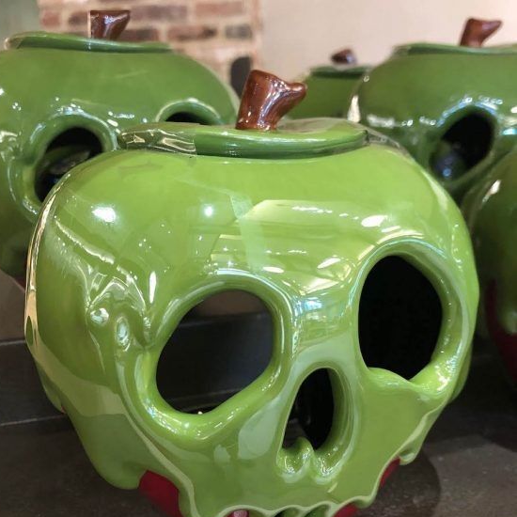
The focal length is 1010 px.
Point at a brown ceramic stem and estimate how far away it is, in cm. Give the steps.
Position in the image: (267, 101)
Opposite edges: (235, 125), (302, 83)
Size in the image = √((302 - 235)² + (125 - 83)²) = 79 px
Physical size ≈ 3.1 cm
Distance from the camera = focal length · physical size / size in the image = 1010 · 3.1 / 79 = 39.6 cm
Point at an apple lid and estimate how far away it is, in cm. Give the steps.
Position in the image: (257, 129)
Opposite edges: (121, 134), (384, 138)
Size in the image = √((384 - 121)² + (138 - 134)²) = 263 px
Physical size ≈ 10.3 cm
Distance from the camera = focal length · physical size / size in the image = 1010 · 10.3 / 263 = 39.6 cm
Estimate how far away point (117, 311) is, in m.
0.358
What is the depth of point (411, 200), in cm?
39.2
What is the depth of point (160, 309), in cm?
35.7
